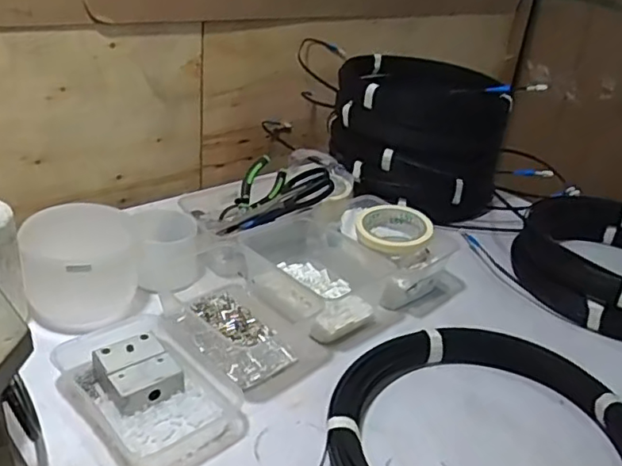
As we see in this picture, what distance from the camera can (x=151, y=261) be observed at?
690mm

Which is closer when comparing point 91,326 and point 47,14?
point 91,326

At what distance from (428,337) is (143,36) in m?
0.64

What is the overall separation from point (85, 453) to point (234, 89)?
73.1cm

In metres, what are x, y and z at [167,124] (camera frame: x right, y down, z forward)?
(-0.245, -0.187, 1.003)

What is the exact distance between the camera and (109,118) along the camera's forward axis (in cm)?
93.4

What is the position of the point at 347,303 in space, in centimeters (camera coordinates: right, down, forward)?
(4.4, 8.6, 70.7)

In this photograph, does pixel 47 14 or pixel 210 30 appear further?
pixel 210 30

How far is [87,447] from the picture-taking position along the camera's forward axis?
511mm

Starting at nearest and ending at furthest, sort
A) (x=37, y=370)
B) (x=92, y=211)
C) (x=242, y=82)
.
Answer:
1. (x=37, y=370)
2. (x=92, y=211)
3. (x=242, y=82)

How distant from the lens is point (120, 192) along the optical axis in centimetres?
100.6

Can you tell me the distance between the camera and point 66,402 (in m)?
0.55

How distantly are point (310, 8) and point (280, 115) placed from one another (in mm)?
216

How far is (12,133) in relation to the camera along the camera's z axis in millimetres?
849

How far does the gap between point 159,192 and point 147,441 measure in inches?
23.97

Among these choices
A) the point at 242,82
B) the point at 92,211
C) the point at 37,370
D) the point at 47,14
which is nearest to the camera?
the point at 37,370

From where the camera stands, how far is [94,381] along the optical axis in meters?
0.57

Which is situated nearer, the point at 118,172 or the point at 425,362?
the point at 425,362

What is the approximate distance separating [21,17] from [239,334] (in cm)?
52.0

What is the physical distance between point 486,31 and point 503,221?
732mm

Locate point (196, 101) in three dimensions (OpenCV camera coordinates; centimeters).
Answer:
(-20.2, -23.2, 102.9)

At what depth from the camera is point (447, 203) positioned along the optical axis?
0.92 m

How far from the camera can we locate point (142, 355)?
0.57 m
